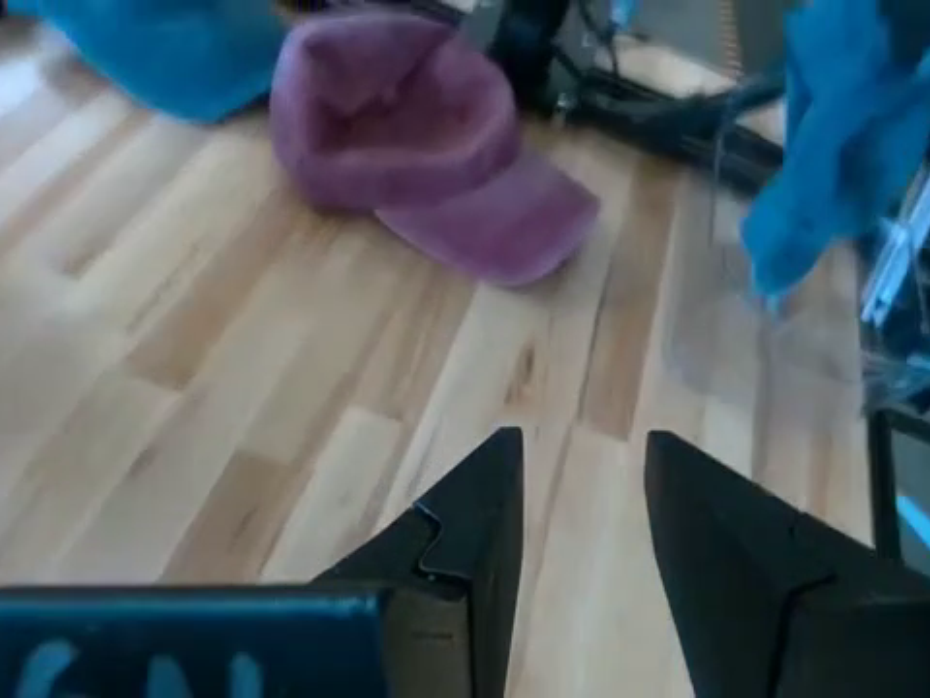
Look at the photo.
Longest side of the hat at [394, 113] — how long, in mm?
247mm.
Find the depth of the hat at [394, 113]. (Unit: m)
0.482m.
